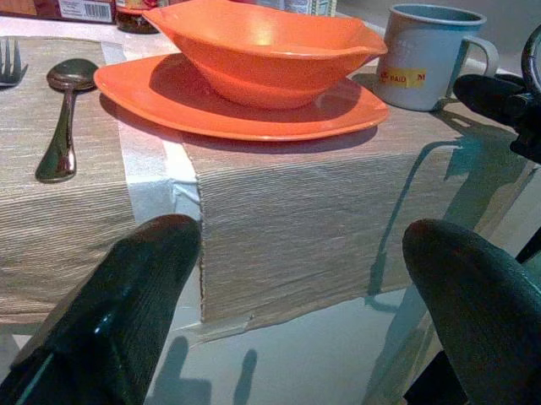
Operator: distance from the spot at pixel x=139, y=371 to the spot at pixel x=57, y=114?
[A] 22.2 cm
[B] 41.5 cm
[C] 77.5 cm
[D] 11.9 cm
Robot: A
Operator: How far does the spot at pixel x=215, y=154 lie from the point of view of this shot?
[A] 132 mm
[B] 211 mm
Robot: B
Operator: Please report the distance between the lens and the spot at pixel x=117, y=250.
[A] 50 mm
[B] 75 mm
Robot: B
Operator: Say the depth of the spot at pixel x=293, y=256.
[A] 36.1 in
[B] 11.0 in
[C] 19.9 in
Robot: B
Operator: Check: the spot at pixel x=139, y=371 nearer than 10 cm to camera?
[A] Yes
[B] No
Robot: A
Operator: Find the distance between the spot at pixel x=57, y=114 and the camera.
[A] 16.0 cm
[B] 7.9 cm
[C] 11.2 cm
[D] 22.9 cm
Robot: D
